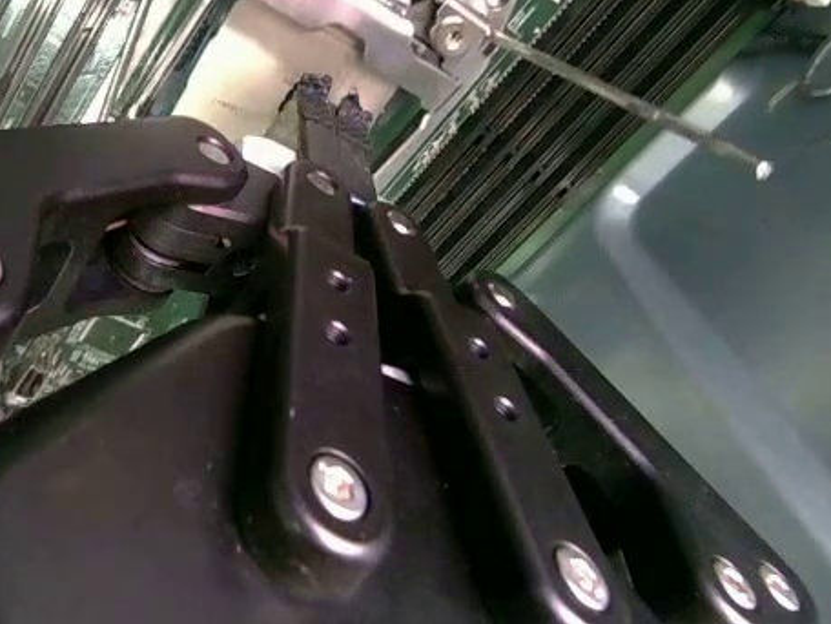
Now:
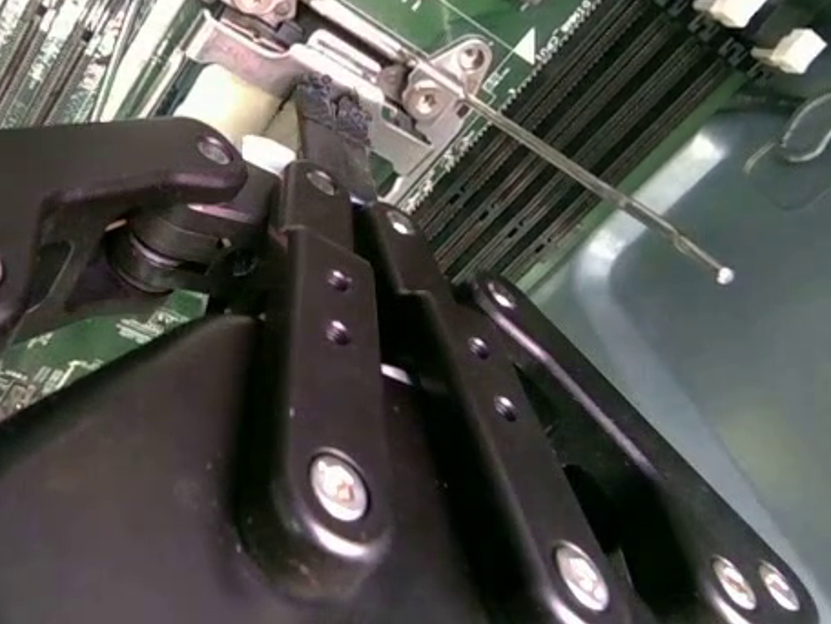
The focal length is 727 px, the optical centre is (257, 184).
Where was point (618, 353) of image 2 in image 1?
[642, 291]
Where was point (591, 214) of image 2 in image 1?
[612, 158]
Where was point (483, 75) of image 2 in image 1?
[509, 13]
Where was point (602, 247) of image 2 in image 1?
[624, 191]
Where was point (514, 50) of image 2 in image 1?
out of view
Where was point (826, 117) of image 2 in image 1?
out of view
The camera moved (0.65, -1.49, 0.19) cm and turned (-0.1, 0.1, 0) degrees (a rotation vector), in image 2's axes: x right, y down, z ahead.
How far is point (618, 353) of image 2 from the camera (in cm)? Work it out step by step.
Same point in image 1: (642, 291)
Lens distortion: small
Without the rotation = (642, 291) rotated by (0.1, -0.1, 0) degrees = (640, 290)
Parallax in y = 290 − 353 = -63 px
Pixels from centre = 290 − 184 = 106 px
Depth = (focal length × move down − pixels from centre × move ahead) / parallax = (727 × (-1.49) − 106 × 0.19) / (-63) = (-1083.23 − 20.14) / (-63) = -1103.37 / (-63) = 17.5 cm
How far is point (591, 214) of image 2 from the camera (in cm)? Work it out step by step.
Same point in image 1: (612, 158)
Lens distortion: small
Without the rotation = (612, 158) rotated by (0.1, -0.1, 0) degrees = (610, 157)
Parallax in y = 157 − 214 = -57 px
Pixels from centre = 157 − 184 = -27 px
Depth = (focal length × move down − pixels from centre × move ahead) / parallax = (727 × (-1.49) − (-27) × 0.19) / (-57) = (-1083.23 − (-5.13)) / (-57) = -1078.1 / (-57) = 18.9 cm
